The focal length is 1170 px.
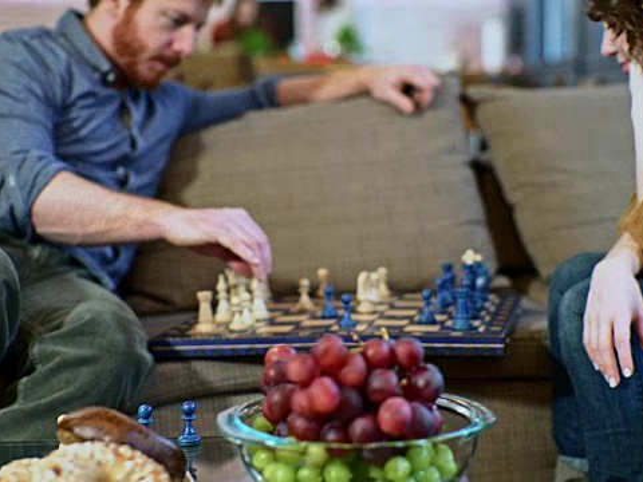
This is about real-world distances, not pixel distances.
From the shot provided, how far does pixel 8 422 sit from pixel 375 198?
3.34 feet

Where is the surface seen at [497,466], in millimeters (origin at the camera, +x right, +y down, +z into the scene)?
(307, 393, 2032)

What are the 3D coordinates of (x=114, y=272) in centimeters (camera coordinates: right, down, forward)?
(-42, 6, 235)

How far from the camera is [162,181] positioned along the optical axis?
2.51m

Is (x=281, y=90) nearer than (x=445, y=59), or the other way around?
(x=281, y=90)

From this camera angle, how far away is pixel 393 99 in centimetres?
258

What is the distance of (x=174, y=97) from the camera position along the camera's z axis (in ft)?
8.37

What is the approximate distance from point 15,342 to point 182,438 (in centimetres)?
70

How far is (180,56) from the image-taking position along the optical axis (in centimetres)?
240

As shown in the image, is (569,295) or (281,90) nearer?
(569,295)

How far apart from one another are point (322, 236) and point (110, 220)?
0.56 metres

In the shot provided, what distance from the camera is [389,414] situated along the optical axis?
0.96 m

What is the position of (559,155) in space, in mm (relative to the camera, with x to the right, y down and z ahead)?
(519, -186, 2547)

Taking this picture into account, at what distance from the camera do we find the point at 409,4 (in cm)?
909

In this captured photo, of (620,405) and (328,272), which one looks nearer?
(620,405)

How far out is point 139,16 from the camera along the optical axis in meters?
2.35

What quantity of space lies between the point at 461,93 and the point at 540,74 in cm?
507

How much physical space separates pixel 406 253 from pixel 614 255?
72 cm

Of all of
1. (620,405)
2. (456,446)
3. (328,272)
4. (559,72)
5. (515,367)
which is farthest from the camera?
(559,72)

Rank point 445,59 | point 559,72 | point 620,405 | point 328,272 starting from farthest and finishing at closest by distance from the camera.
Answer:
point 445,59
point 559,72
point 328,272
point 620,405

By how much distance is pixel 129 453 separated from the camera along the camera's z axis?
41.3 inches

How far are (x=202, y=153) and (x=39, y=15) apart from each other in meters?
6.34

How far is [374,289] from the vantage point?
2307 mm
